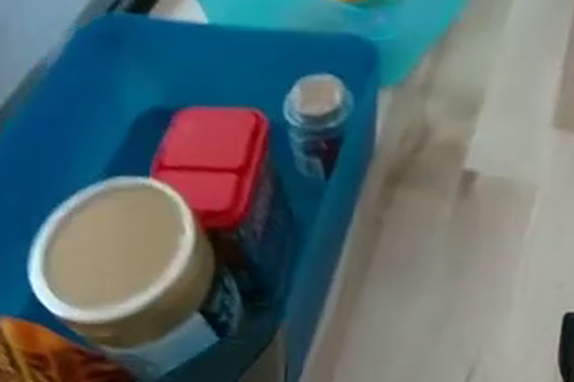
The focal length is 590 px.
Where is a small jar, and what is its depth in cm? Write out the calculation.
Position in the image: (317, 106)
Opposite edges: (302, 171), (325, 73)
Apparent size = √((325 − 302)² + (171 − 73)²) = 101 px
Physical size ≈ 5.5 cm
Depth = focal length × physical size / apparent size = 590 × 5.5 / 101 = 32.1 cm
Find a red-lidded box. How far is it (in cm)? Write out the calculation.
Position in the image: (212, 160)
Opposite edges: (200, 109), (246, 298)
Apparent size = √((246 − 200)² + (298 − 109)²) = 195 px
Physical size ≈ 9.3 cm
Depth = focal length × physical size / apparent size = 590 × 9.3 / 195 = 28.1 cm
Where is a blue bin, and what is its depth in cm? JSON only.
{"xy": [143, 66], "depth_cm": 37.5}
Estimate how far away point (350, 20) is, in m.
0.348
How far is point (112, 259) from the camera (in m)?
0.208
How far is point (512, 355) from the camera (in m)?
0.288
